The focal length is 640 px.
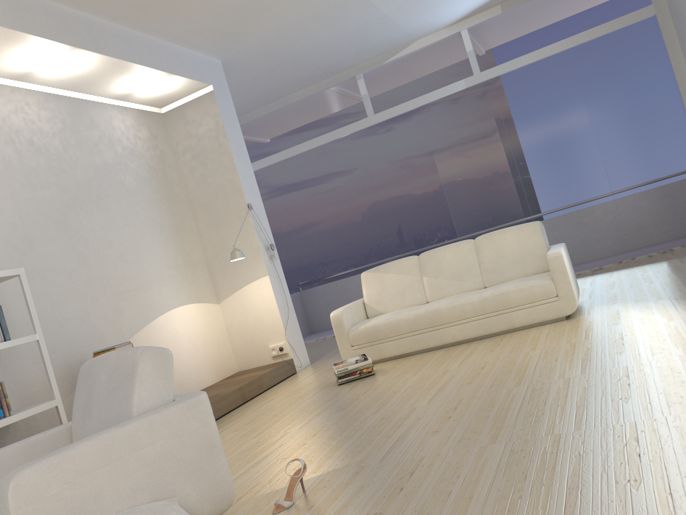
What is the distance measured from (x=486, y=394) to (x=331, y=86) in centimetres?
647

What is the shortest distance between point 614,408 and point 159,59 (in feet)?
16.8

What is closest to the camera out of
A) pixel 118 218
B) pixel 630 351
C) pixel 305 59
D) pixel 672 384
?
pixel 672 384

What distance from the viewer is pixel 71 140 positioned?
19.0 ft

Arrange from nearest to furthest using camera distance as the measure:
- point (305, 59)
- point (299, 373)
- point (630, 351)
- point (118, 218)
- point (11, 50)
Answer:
point (630, 351) → point (11, 50) → point (118, 218) → point (299, 373) → point (305, 59)

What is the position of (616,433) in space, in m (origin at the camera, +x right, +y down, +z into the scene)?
(1.06, 0.69, 2.52)

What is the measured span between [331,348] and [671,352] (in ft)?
16.9

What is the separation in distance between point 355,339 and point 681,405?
3.58m

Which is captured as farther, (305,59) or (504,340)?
(305,59)

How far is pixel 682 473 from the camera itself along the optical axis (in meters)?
2.03

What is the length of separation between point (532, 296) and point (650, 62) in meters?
4.10

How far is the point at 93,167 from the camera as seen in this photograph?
19.6 feet

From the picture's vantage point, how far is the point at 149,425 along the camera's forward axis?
8.38 feet

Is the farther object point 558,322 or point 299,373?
point 299,373

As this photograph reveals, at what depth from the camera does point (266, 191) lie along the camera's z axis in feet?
44.3

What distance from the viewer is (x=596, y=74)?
25.9 feet

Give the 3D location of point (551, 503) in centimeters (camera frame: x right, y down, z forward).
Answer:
(67, 79, 208)

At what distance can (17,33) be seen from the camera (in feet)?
15.2

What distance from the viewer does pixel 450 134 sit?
28.3 feet

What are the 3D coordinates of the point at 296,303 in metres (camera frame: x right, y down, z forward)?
(-0.78, 0.76, 10.66)

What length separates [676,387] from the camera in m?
2.84

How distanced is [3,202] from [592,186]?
6524 mm

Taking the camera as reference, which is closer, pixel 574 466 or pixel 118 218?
pixel 574 466
